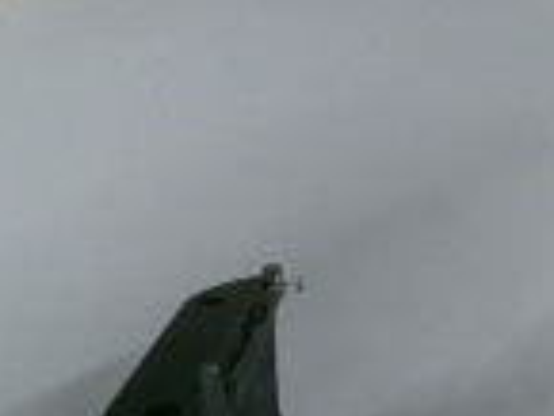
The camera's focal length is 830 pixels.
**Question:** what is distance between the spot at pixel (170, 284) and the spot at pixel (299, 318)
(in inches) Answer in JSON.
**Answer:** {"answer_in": 0.9}

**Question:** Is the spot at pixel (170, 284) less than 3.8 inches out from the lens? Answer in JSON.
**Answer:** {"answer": false}

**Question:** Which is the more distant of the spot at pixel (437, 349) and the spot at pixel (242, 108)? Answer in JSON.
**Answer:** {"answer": "spot at pixel (242, 108)"}

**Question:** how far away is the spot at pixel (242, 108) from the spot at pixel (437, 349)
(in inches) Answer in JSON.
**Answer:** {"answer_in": 2.3}

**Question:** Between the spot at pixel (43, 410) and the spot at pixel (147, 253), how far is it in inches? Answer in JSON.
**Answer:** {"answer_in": 1.2}

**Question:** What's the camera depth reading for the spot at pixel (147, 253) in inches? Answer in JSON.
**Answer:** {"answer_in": 5.7}

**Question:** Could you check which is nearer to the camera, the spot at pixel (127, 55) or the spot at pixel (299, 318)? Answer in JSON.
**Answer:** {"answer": "spot at pixel (299, 318)"}

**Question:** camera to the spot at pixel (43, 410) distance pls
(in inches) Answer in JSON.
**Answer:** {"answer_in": 5.0}

